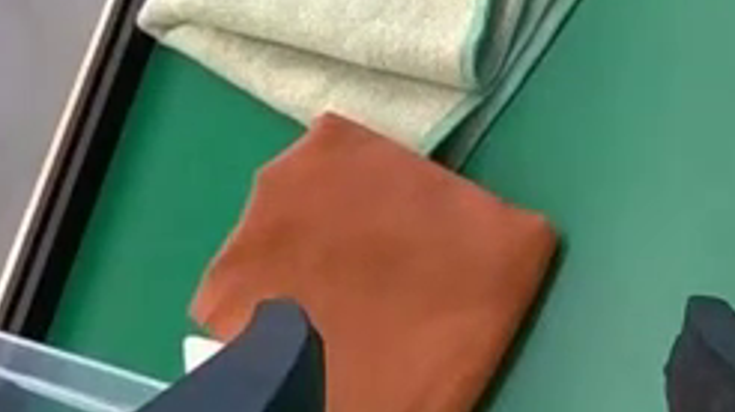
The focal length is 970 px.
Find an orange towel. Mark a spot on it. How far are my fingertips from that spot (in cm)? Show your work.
Where the fingertips would meet: at (493, 352), depth ≈ 11.0 cm
Orange towel: at (380, 276), depth ≈ 38.5 cm
Forward = object depth − fingertip depth = 38.5 − 11.0 = 27.5 cm
Right of the fingertips ≈ -1.9 cm
Down from the fingertips ≈ 1.8 cm
Straight-line distance = √(forward² + right² + down²) = √(27.5² + (-1.9)² + 1.8²) = 27.6 cm
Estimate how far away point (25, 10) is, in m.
1.99
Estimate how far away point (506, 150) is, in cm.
42.1
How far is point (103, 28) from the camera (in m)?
0.52
